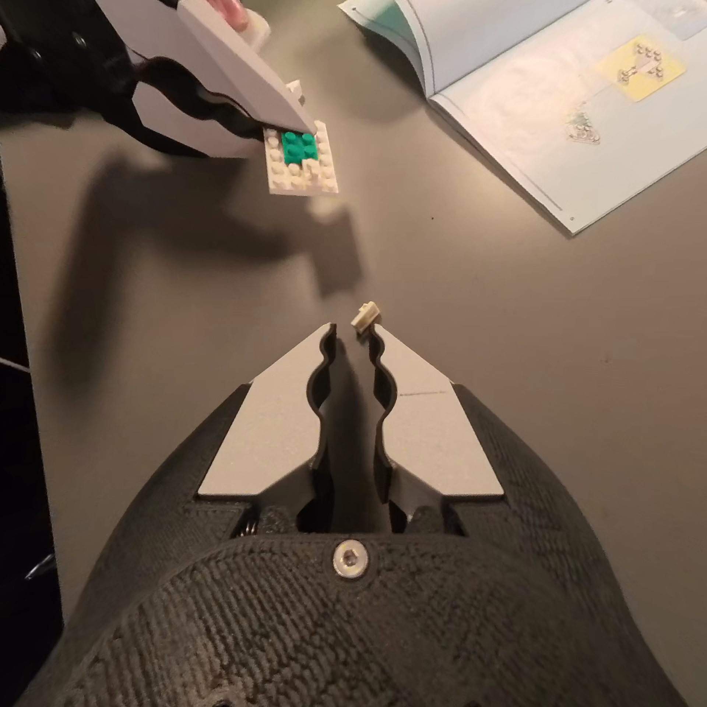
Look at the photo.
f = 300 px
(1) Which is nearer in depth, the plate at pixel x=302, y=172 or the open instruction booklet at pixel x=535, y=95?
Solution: The plate.
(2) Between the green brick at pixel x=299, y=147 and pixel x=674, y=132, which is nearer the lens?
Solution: The green brick at pixel x=299, y=147.
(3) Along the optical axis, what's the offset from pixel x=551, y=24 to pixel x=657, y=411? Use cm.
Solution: -6.2cm.
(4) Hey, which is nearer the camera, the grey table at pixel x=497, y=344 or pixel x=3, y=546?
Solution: The grey table at pixel x=497, y=344.
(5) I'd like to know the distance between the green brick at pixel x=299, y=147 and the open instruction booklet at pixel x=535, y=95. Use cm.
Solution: 15.7cm.
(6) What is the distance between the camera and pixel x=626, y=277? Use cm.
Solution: 15.1cm.
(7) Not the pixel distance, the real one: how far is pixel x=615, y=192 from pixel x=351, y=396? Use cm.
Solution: 18.3cm.
